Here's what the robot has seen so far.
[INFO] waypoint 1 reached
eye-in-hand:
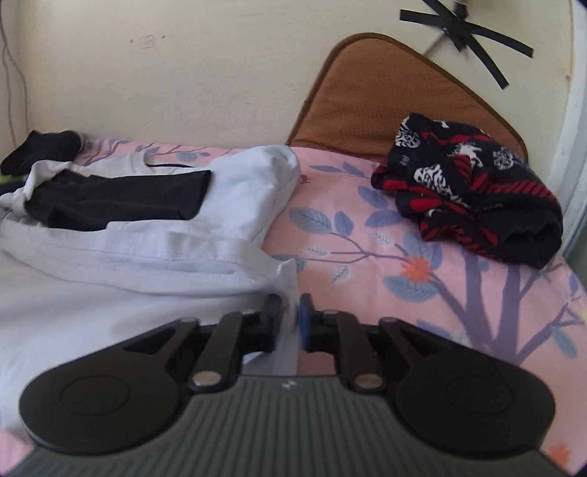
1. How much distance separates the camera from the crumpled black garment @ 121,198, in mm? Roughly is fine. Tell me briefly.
The camera is 244mm from the crumpled black garment @ 121,198.
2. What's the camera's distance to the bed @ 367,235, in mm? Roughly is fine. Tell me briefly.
231mm from the camera.
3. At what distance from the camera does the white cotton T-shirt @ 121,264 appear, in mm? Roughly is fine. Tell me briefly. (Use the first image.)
Looks like 163mm.
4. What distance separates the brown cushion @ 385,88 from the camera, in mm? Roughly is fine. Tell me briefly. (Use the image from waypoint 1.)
Its depth is about 324mm.
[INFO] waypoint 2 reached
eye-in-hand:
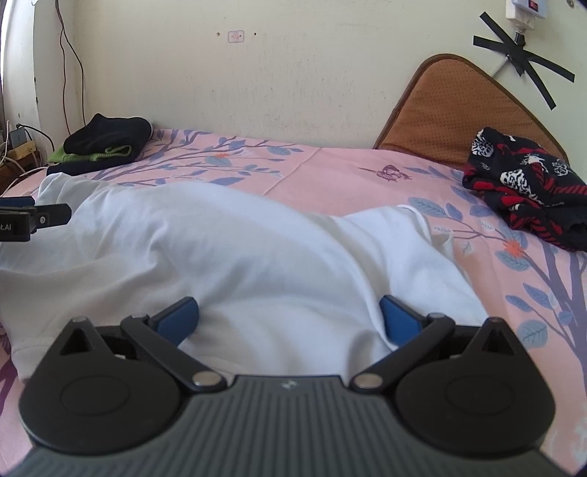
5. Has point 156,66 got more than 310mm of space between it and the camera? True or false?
true
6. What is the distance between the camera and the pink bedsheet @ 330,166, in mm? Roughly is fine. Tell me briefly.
The camera is 379mm from the pink bedsheet @ 330,166.
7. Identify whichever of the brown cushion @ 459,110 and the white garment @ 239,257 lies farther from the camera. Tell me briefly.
Looks like the brown cushion.
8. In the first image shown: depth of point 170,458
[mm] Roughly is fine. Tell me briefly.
It's 32mm away.
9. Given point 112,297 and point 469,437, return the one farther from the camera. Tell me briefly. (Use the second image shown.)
Probably point 112,297.
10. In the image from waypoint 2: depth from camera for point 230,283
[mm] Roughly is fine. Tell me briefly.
Roughly 155mm.
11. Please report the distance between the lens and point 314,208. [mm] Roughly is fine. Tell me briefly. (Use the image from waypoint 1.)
Depth: 267mm.
